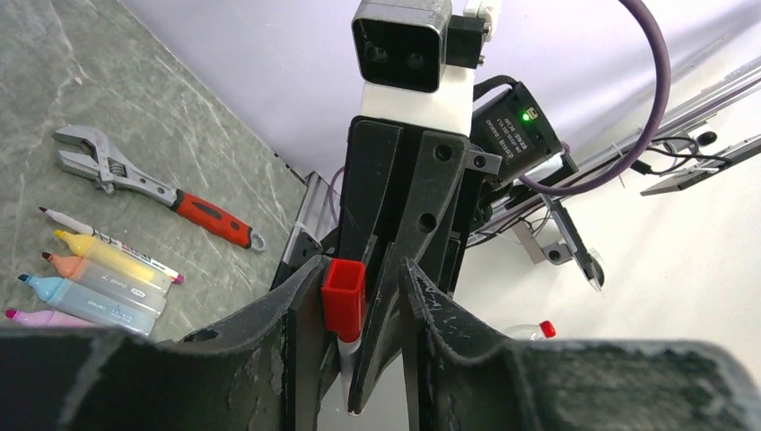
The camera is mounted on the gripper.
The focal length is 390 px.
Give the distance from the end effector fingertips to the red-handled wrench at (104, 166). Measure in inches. 14.3
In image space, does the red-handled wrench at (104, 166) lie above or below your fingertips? above
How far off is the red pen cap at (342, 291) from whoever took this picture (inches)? 5.0
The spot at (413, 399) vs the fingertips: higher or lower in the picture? lower
